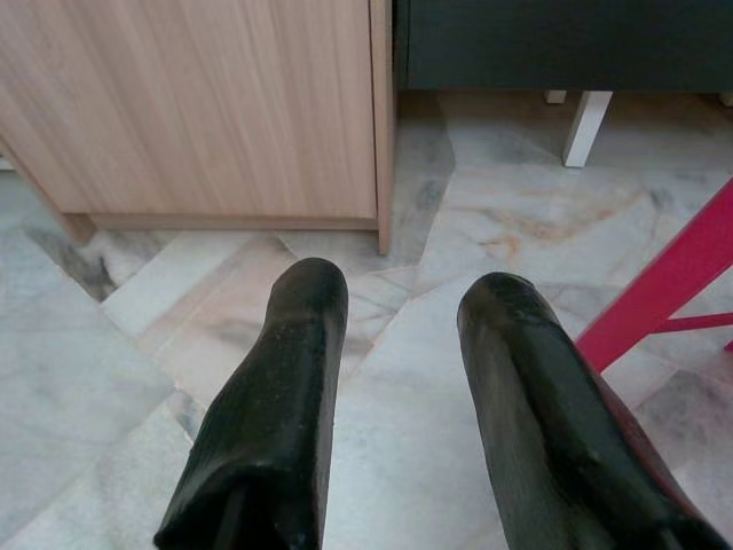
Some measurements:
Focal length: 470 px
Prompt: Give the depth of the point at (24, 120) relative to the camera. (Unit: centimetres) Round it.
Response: 64

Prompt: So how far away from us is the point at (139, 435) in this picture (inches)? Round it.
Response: 25

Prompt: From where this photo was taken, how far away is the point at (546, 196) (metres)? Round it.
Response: 0.89

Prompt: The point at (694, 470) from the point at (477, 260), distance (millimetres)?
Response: 412

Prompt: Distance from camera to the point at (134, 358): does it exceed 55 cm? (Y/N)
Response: Y.

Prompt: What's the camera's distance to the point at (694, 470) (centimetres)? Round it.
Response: 57

